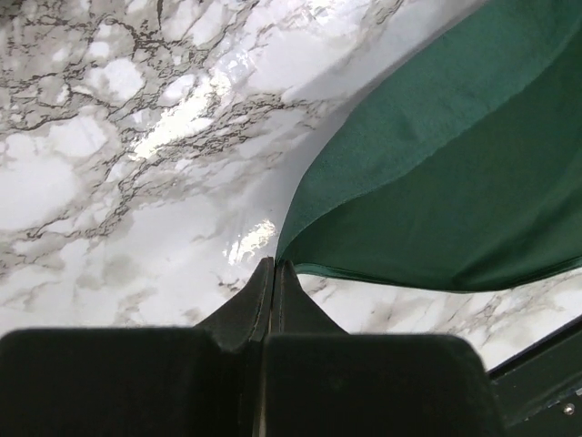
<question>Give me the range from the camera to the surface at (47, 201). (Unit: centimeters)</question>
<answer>It's 22.5 centimeters away.</answer>
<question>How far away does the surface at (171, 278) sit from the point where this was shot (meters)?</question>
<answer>0.253 meters from the camera.</answer>
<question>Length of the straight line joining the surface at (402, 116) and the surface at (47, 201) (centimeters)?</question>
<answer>Around 22.0 centimeters, point to point.</answer>
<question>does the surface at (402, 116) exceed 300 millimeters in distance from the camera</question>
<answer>Nope</answer>
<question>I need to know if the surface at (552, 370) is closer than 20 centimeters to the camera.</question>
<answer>Nope</answer>
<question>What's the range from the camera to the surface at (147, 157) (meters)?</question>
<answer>Maybe 0.221 meters.</answer>
